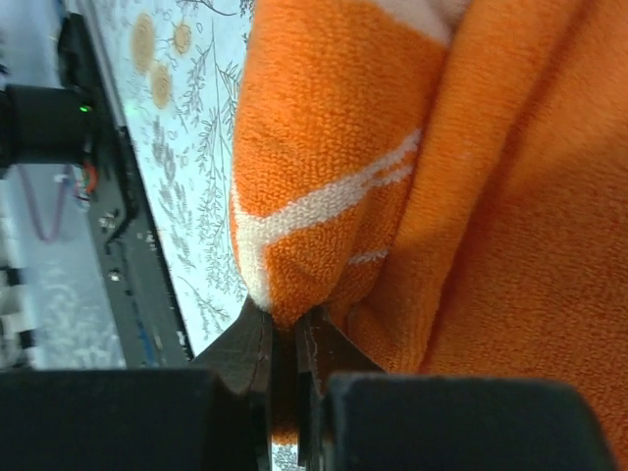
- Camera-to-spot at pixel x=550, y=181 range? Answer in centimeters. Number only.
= 11.5
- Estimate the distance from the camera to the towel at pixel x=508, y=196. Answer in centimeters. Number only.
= 12.2
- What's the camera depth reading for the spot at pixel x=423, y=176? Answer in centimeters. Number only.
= 12.2
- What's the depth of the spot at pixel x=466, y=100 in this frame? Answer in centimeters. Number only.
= 11.5
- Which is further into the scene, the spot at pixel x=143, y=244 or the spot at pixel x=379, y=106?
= spot at pixel x=143, y=244
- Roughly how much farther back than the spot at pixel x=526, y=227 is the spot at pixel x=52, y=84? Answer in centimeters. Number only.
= 32.7
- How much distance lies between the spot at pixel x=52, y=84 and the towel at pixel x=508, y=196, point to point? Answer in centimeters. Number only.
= 49.3
